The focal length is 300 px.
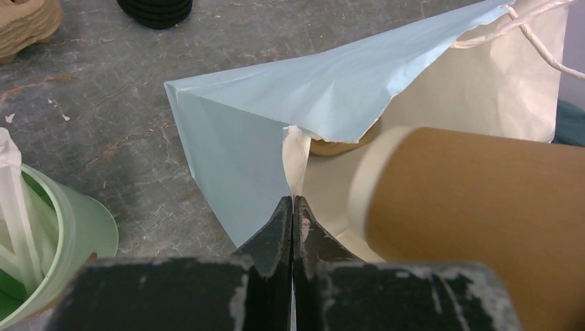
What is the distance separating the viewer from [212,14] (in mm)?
419

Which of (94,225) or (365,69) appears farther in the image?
(94,225)

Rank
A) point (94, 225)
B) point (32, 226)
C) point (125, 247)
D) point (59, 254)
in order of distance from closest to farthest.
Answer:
1. point (59, 254)
2. point (32, 226)
3. point (94, 225)
4. point (125, 247)

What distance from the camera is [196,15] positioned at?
410 millimetres

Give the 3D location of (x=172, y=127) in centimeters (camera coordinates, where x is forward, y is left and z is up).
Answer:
(36.2, 15.2, 4.7)

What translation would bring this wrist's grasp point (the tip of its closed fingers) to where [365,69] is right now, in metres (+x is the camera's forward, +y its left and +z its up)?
(-0.012, -0.033, 0.063)

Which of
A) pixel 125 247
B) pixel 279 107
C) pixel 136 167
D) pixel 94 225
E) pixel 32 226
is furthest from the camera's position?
pixel 136 167

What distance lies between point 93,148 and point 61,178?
42mm

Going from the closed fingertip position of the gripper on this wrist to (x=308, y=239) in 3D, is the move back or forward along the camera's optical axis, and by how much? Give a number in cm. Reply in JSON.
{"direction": "back", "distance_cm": 5.8}

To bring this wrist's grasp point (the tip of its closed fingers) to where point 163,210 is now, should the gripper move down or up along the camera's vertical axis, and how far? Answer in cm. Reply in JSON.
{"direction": "down", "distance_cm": 3.1}

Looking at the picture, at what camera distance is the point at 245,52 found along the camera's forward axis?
0.423 meters

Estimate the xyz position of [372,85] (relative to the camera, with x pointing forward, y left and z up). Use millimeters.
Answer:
(126, -32, 34)

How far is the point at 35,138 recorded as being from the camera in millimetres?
310

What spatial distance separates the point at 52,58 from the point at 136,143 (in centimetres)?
13.2

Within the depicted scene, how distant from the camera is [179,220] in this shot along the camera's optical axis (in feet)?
1.114

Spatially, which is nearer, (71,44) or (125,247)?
(125,247)

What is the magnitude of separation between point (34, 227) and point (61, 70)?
8.87 inches

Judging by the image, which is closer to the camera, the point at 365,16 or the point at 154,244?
the point at 154,244

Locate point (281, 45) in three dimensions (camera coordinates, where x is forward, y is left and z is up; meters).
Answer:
(0.447, 0.024, 0.181)

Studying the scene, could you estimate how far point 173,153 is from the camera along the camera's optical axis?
35.5 cm

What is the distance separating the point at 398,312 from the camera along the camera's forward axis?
3.0cm

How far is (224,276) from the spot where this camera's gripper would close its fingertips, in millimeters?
117

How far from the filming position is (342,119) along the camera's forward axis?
125mm

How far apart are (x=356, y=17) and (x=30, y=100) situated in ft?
1.562

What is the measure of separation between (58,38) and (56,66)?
3.6 centimetres

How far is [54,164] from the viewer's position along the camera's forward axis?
310 millimetres

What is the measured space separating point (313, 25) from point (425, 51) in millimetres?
395
